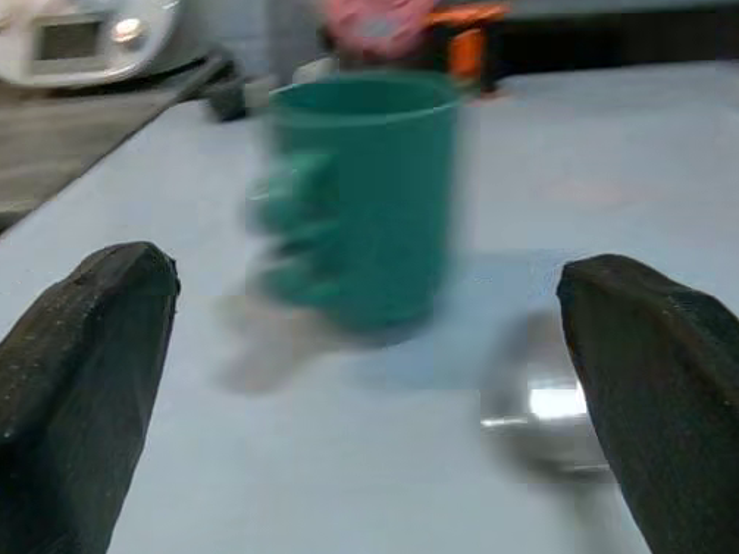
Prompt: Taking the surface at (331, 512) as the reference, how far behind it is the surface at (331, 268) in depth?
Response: around 5 centimeters

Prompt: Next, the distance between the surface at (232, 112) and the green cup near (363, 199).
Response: around 44 centimeters

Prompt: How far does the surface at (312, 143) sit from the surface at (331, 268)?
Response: around 5 centimeters

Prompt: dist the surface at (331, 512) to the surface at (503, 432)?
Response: around 6 centimeters

